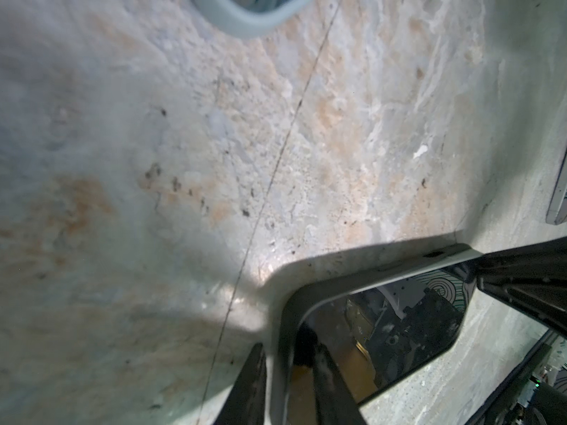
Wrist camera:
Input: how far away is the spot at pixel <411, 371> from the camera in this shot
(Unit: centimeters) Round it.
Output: The spot at pixel <411, 371> sits about 14cm away.
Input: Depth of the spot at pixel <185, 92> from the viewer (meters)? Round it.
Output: Depth: 0.06m.
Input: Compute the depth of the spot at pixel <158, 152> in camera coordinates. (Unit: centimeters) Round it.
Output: The spot at pixel <158, 152> sits about 6cm away.
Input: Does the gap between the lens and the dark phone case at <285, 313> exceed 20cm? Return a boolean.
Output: False
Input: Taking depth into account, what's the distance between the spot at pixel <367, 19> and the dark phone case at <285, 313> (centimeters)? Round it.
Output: The distance is about 11cm.
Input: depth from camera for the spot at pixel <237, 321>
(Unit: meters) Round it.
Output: Somewhere near 0.09m.
